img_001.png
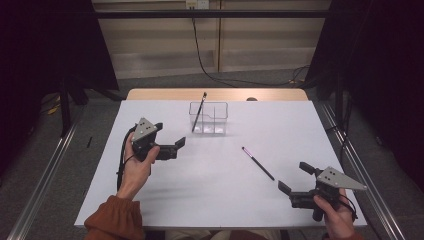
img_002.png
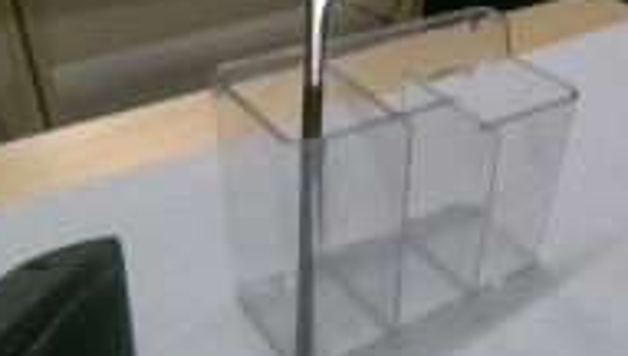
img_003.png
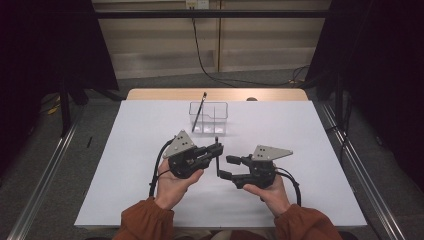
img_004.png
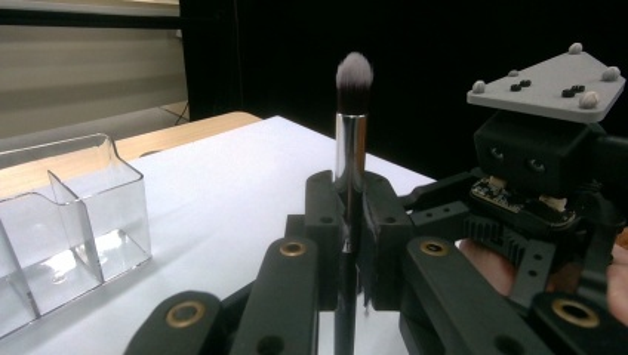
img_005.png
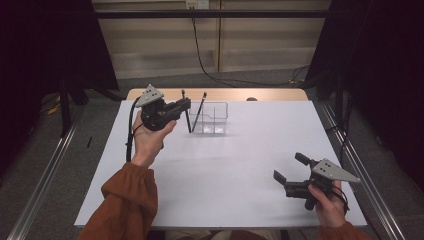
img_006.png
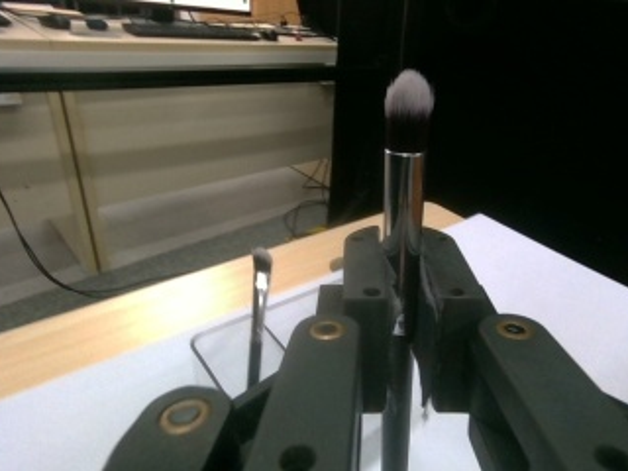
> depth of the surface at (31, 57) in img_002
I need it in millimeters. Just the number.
1450
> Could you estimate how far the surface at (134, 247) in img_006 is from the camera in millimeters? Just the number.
1656
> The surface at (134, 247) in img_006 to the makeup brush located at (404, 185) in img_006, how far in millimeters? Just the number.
1714
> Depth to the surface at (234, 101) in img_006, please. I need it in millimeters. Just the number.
1551
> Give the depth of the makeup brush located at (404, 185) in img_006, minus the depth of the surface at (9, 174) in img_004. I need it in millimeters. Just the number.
-139
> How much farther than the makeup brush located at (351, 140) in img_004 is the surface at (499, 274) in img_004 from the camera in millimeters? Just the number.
85
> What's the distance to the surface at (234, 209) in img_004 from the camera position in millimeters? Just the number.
366
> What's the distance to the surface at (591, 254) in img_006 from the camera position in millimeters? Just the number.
990
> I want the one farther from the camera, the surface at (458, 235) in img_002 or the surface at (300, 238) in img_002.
surface at (458, 235) in img_002
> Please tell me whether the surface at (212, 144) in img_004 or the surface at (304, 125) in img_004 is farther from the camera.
surface at (304, 125) in img_004
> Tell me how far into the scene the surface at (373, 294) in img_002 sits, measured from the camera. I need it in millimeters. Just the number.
257
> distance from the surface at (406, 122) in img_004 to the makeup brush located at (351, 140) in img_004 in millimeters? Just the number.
988
